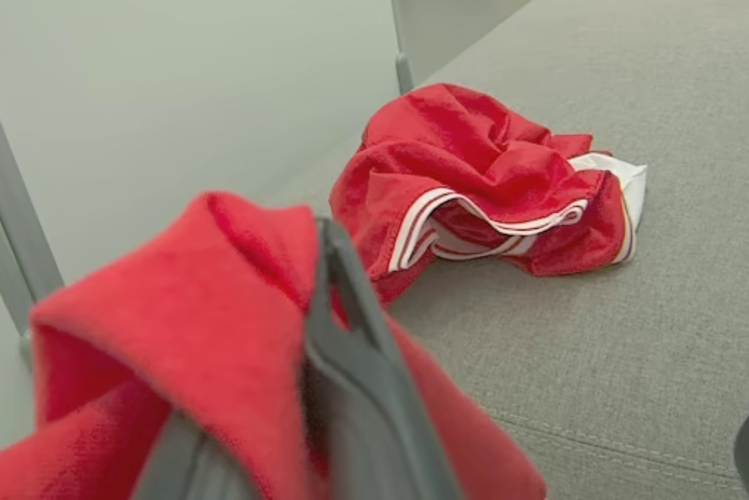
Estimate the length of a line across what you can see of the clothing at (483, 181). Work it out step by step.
Actual span ≈ 21.5 cm
Endpoints: (332, 206), (619, 160)
Apparent span = sqrt((619 - 332)^2 + (206 - 160)^2) = 291 px
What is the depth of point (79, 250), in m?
0.889
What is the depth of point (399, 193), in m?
0.460
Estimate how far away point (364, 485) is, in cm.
6.3
